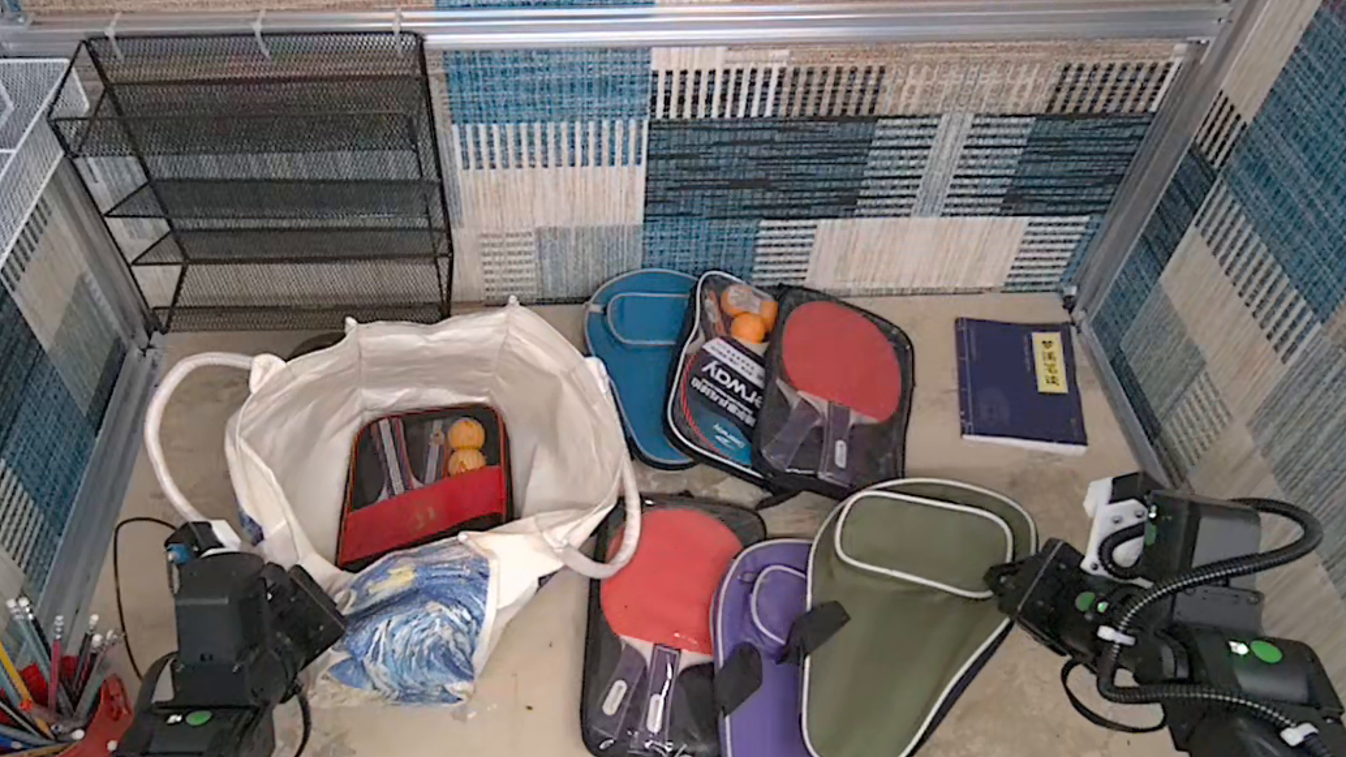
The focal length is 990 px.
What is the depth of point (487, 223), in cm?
117.0
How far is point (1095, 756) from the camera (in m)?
0.876
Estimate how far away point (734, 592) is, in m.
0.923
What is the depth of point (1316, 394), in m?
0.886
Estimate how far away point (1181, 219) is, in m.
1.077
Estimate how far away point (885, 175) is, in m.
1.136
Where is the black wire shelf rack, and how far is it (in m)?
(271, 176), 1.111 m
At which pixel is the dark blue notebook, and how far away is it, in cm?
(1020, 382), 113.8 cm
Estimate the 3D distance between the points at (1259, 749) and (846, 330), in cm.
70.3
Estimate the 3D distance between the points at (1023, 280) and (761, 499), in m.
0.503
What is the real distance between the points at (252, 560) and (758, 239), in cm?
74.8
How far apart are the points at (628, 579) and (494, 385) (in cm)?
24.9
